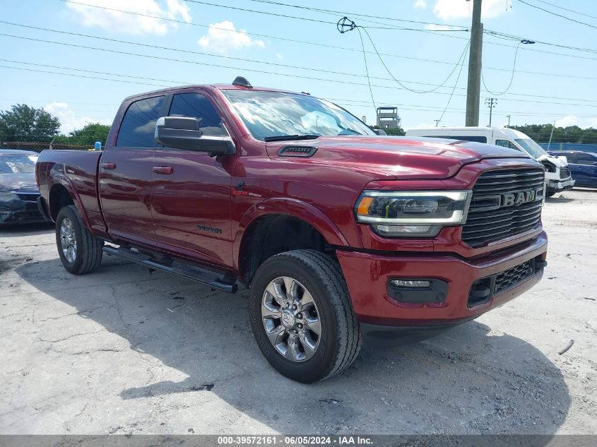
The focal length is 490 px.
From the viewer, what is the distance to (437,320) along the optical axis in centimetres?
269

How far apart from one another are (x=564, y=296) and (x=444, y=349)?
1975 mm

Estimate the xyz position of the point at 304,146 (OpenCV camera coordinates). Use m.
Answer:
(0.04, -0.50, 3.21)

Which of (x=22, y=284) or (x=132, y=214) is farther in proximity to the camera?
(x=22, y=284)

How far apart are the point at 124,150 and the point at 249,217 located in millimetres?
2096

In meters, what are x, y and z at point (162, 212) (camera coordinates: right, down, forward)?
(-1.16, -0.10, 4.17)

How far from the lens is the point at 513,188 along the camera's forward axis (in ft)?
9.98

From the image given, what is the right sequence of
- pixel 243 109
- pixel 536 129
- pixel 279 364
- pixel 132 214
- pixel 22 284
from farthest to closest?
1. pixel 536 129
2. pixel 22 284
3. pixel 132 214
4. pixel 243 109
5. pixel 279 364

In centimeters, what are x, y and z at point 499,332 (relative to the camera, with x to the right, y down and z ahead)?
(163, 88, 398)

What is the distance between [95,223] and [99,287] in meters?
0.69

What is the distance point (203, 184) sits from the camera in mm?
3715

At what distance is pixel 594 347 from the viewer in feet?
12.1

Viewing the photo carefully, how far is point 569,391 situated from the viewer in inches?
120

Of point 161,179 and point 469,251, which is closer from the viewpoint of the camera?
point 469,251

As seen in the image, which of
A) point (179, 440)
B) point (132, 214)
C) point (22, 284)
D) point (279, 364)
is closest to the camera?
point (179, 440)

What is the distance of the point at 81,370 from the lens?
335 cm

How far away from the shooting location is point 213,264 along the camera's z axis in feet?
12.6

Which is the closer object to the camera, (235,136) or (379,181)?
(379,181)

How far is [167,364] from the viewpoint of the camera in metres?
3.42

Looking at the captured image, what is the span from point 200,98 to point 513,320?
10.7ft

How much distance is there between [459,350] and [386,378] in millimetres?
749

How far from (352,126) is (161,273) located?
9.72 feet

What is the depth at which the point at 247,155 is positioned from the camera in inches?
137
